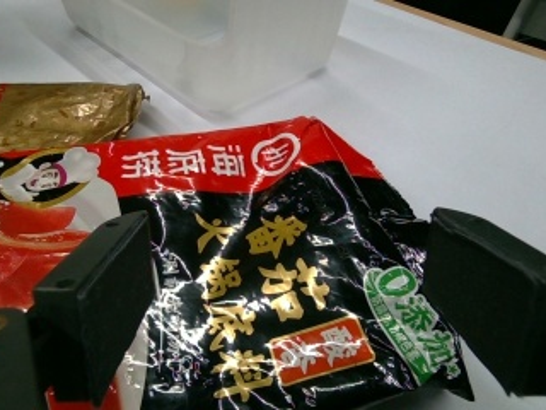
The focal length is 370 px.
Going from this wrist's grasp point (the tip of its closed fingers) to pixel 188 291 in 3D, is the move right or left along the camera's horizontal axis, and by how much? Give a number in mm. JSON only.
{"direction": "left", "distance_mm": 35}

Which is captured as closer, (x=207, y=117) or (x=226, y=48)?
(x=226, y=48)

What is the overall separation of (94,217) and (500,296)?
13.5 cm

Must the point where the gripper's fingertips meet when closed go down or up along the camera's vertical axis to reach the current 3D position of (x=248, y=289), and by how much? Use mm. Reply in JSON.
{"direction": "down", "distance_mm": 23}

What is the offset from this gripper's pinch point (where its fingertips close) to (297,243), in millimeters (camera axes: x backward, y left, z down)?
(-34, -6, 7)

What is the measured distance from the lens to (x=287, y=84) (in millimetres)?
273

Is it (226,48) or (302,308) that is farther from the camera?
(226,48)

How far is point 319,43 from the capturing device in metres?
0.27

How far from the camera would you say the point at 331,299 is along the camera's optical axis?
0.435 ft

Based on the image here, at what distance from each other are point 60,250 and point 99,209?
0.90 inches

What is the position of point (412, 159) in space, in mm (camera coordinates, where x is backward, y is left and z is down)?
(-237, -87, -28)

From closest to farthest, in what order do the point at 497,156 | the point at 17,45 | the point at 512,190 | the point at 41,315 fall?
the point at 41,315, the point at 512,190, the point at 497,156, the point at 17,45

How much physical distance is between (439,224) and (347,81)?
0.23m

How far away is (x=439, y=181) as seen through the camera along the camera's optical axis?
0.739 feet

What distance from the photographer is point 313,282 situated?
0.14m

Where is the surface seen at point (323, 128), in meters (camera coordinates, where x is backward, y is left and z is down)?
(-0.189, -0.025, -0.038)

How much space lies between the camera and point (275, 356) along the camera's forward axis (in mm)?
122

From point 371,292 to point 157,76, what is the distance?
0.681ft

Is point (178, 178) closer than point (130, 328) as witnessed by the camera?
No

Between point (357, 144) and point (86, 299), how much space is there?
209mm

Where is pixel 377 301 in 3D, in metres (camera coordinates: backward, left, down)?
(-0.130, -0.036, 0.033)

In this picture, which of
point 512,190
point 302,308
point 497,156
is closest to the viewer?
point 302,308

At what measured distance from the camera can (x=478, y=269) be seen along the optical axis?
0.256ft

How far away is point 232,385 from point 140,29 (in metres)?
0.22

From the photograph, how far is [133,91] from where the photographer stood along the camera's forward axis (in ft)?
0.73

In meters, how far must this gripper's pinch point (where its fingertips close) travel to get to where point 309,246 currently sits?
0.03

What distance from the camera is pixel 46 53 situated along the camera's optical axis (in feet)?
0.98
